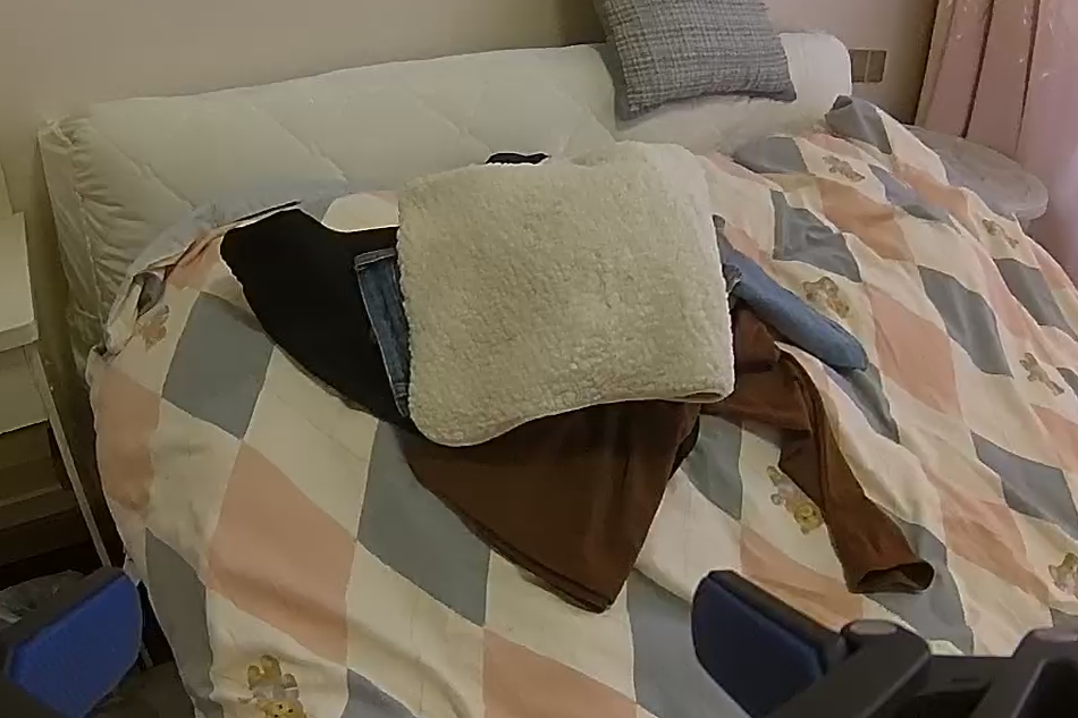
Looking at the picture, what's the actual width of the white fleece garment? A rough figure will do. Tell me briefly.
Close to 29 cm.
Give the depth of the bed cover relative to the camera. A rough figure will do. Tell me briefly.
65 cm or so.
